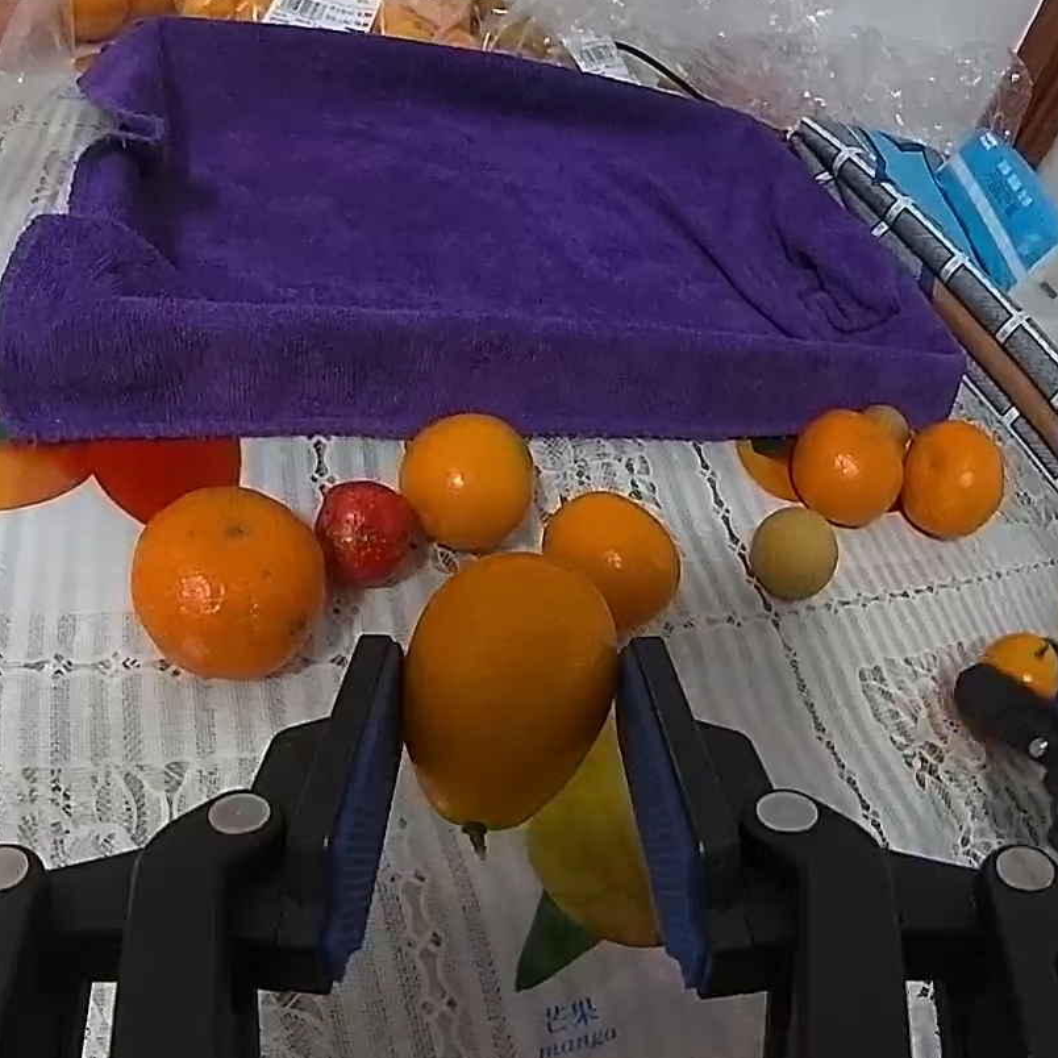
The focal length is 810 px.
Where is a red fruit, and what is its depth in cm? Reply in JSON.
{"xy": [369, 529], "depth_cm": 18.1}
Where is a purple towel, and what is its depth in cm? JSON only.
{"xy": [445, 226], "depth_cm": 29.7}
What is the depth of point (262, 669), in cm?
15.5
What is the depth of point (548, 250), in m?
0.309
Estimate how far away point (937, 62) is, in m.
0.568
